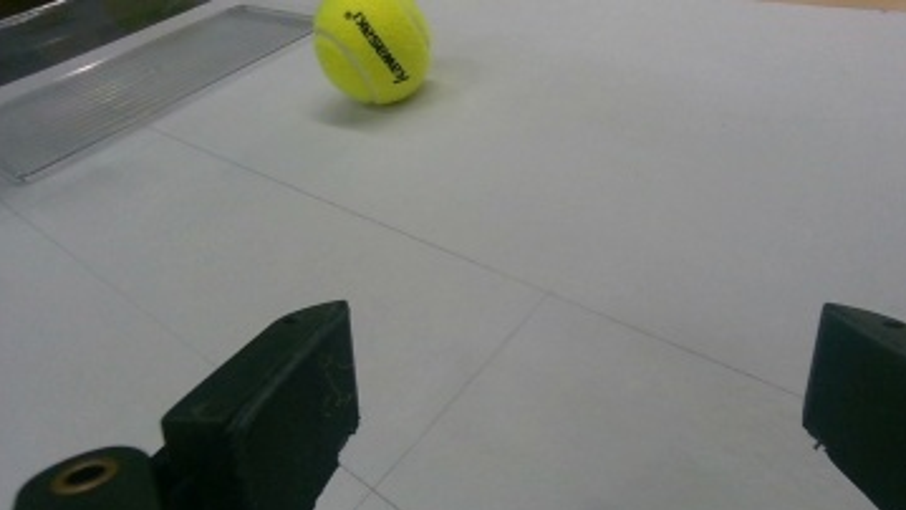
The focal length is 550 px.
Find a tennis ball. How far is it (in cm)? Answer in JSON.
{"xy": [372, 31], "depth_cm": 29.8}
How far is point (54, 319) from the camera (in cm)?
24.1
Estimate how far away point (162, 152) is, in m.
0.34
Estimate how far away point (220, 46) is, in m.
0.46
